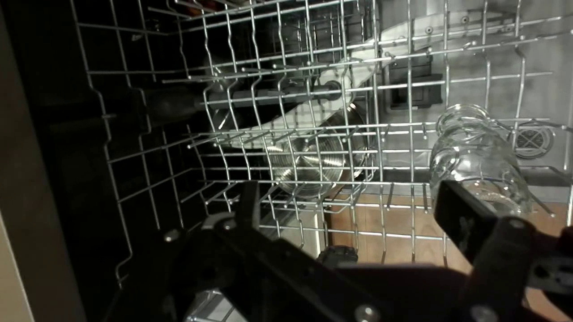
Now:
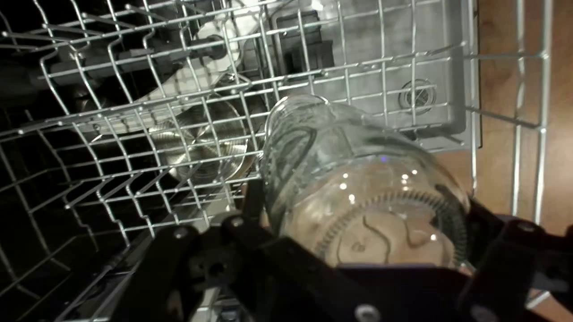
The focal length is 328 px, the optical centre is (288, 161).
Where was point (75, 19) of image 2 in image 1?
[230, 60]
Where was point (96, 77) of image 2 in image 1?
[238, 106]
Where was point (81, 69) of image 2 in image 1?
[230, 101]
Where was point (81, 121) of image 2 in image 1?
[222, 137]
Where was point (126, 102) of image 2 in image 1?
[256, 126]
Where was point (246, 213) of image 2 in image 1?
on the gripper
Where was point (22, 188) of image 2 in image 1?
[175, 181]
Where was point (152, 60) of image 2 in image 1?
[282, 99]
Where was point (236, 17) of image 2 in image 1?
[353, 67]
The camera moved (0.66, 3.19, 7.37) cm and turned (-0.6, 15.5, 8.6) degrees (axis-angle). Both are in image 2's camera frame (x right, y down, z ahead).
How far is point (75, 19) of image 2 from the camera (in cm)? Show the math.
Match in image 1: (230, 60)
Lens distortion: small
Corrected for the turn = (230, 60) rotated by (0.6, -15.5, -8.6) degrees = (114, 64)
Disparity in y = 64 − 19 = 45 px
Pixels from centre = 64 − 161 = -97 px
Depth = (focal length × move down − pixels from centre × move ahead) ÷ disparity = (328 × 3.19 − (-97) × 7.37) ÷ 45 = (1046.32 − (-714.89)) ÷ 45 = 1761.21 ÷ 45 = 39.1 cm
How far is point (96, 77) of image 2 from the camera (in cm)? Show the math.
Match in image 1: (238, 106)
Lens distortion: small
Corrected for the turn = (238, 106) rotated by (0.6, -15.5, -8.6) degrees = (132, 113)
Disparity in x = 132 − 96 = 36 px
Pixels from centre = 132 − 288 = -156 px
Depth = (focal length × move right − pixels from centre × move ahead) ÷ disparity = (328 × 0.66 − (-156) × 7.37) ÷ 36 = (216.48 − (-1149.72)) ÷ 36 = 1366.2 ÷ 36 = 38.0 cm
